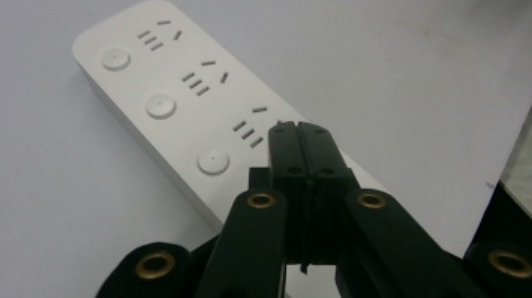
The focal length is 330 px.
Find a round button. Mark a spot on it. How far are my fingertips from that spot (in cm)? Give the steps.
Where the fingertips would meet: at (301, 170), depth ≈ 11.2 cm
Round button: at (213, 157), depth ≈ 15.5 cm
Forward = object depth − fingertip depth = 15.5 − 11.2 = 4.3 cm
Right of the fingertips ≈ -3.8 cm
Down from the fingertips ≈ -0.5 cm
Distance = √(forward² + right² + down²) = √(4.3² + (-3.8)² + (-0.5)²) = 5.8 cm
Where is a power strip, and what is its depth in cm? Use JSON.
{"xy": [198, 108], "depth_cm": 16.8}
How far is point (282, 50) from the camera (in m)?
0.23
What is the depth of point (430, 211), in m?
0.18
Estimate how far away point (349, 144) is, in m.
0.20
